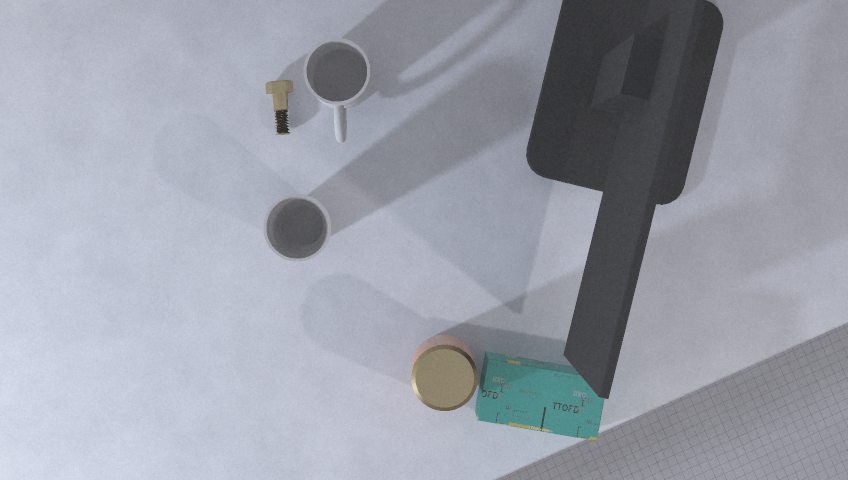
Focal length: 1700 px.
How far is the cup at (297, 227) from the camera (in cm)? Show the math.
Physical span ≈ 6.9 cm
Edges: (297, 194), (297, 261)
Span in the image = 261 - 194 = 67 px
Distance from the camera = focal length · physical span / span in the image = 1700 · 6.9 / 67 = 175.1 cm
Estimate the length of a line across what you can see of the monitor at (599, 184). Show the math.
Physical span ≈ 14.9 cm
Edges: (531, 168), (669, 202)
Span in the image = √((669 - 531)² + (202 - 168)²) = 142 px
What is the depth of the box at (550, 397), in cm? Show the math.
Physical span ≈ 12.7 cm
Edges: (479, 385), (602, 406)
Span in the image = √((602 - 479)² + (406 - 385)²) = 125 px
Distance from the camera = focal length · physical span / span in the image = 1700 · 12.7 / 125 = 172.7 cm
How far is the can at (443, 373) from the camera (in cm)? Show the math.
Physical span ≈ 6.5 cm
Edges: (411, 373), (477, 373)
Span in the image = 477 - 411 = 66 px
Distance from the camera = focal length · physical span / span in the image = 1700 · 6.5 / 66 = 167.4 cm
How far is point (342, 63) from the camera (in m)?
1.789
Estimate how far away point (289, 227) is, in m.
1.795
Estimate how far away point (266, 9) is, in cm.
179.1
